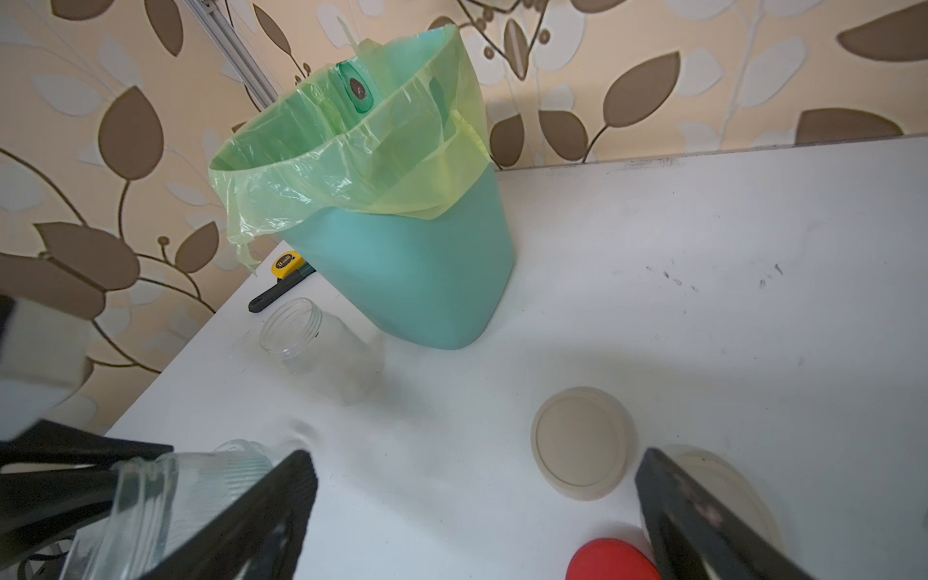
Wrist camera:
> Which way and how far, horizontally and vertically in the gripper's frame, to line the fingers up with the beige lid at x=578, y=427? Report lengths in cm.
9.4 to the right, 15.1 down
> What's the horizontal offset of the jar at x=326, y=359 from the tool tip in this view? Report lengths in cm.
15.8 to the left
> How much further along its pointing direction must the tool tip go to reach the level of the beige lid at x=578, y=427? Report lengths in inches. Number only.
5.8
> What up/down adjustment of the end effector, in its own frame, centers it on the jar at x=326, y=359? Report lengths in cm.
13.5 down
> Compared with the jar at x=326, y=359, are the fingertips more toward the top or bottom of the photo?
bottom
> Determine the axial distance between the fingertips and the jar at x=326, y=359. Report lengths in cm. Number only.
21.4
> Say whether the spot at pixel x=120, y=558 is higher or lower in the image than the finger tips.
lower
